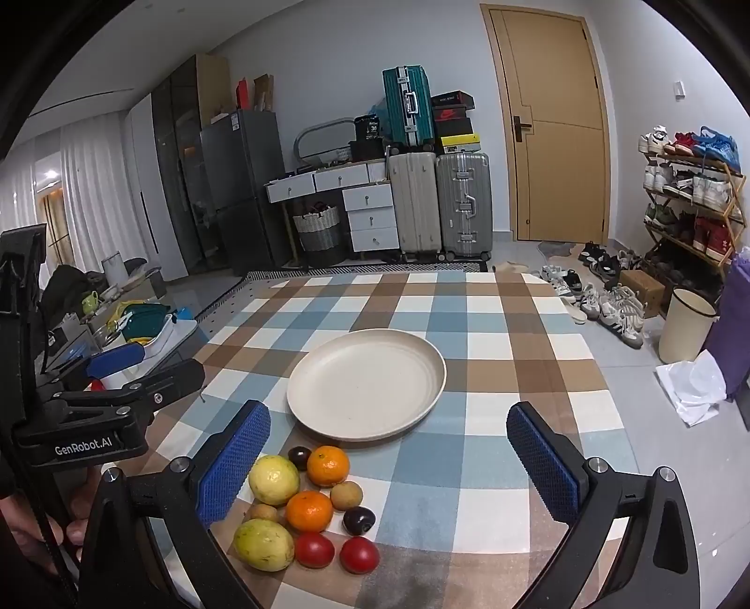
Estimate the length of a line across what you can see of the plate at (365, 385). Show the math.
Physical span: about 19.5 cm
Opposite edges: (287, 398), (446, 372)
Span in the image = sqrt((446 - 287)^2 + (398 - 372)^2) = 161 px
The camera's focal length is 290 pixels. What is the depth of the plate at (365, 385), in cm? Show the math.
Distance from the camera = focal length * physical span / span in the image = 290 * 19.5 / 161 = 35.1 cm
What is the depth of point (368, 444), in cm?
28.6
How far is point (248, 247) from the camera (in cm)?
215.8
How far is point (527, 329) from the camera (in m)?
0.42
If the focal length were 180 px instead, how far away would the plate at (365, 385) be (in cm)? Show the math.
Distance from the camera = focal length * physical span / span in the image = 180 * 19.5 / 161 = 21.8 cm
